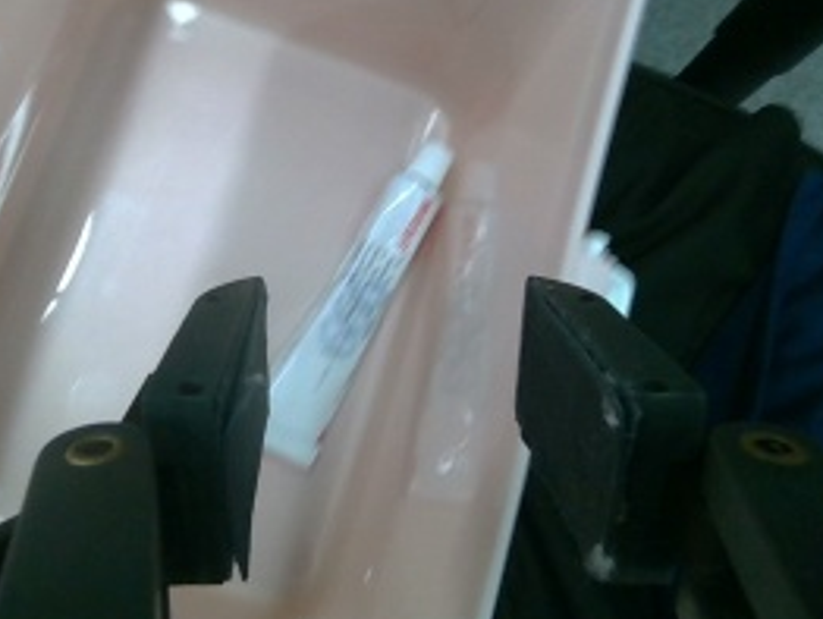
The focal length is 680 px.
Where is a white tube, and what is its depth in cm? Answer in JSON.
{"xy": [309, 388], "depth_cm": 25.5}
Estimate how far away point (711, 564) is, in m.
0.07
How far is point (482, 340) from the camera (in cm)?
18.4
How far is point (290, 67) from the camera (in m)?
0.27
